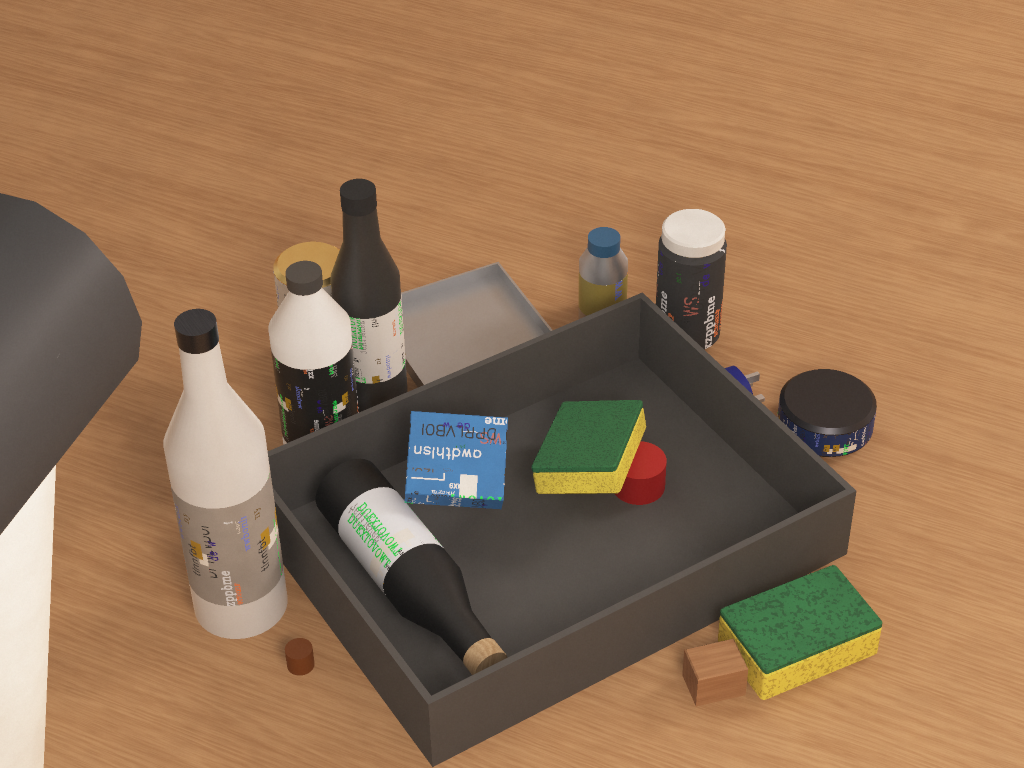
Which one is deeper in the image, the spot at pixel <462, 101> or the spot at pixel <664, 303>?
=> spot at pixel <462, 101>
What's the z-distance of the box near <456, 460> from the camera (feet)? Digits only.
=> 5.1
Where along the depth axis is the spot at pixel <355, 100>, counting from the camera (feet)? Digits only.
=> 6.9
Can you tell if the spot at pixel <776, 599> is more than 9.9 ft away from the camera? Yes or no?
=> No.
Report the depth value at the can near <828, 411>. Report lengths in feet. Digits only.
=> 5.5
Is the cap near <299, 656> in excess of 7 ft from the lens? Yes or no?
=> No.
